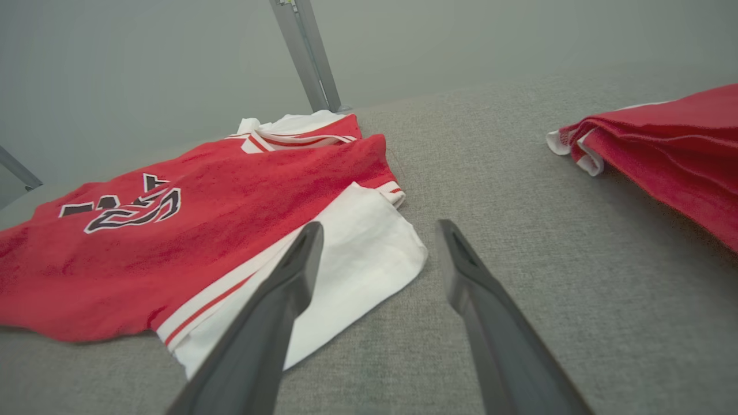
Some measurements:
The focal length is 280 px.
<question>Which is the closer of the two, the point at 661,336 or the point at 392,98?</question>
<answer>The point at 661,336</answer>
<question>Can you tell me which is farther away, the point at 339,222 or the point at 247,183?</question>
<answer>The point at 247,183</answer>
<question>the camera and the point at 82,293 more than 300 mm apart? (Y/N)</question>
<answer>N</answer>
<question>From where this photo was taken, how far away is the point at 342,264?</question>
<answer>157 mm</answer>
